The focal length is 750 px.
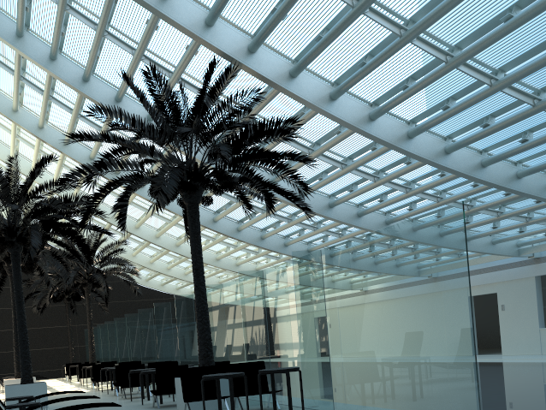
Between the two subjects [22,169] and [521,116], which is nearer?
[521,116]

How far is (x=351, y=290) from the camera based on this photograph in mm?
11124

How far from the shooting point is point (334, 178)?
65.6 feet

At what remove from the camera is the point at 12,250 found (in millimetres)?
19133

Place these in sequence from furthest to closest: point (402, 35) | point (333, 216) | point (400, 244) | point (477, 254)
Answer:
point (477, 254), point (333, 216), point (402, 35), point (400, 244)

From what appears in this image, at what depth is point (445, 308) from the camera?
8.81 meters

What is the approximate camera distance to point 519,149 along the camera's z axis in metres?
15.8

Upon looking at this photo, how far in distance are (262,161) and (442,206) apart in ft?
26.1

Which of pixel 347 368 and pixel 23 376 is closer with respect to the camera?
pixel 347 368

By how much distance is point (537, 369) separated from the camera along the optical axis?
18485 mm

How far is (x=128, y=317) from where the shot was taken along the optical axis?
90.7 feet

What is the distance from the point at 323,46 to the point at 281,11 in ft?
3.35

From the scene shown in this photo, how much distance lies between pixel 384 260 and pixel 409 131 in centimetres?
677

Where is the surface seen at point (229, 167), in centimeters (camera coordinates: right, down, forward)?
(-83, -69, 1462)

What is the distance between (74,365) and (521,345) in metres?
21.1

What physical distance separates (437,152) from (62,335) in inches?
1242

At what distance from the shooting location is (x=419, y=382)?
30.5 feet

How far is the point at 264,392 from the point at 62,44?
38.4 ft

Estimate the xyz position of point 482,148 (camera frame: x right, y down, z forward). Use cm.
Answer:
(466, -121, 1715)

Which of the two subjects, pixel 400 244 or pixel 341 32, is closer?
pixel 400 244

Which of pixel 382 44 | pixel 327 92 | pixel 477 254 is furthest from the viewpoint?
pixel 477 254

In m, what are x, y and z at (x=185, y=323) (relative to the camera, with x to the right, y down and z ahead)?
(-2.35, 3.14, 19.74)

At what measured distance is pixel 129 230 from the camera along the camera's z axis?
106ft
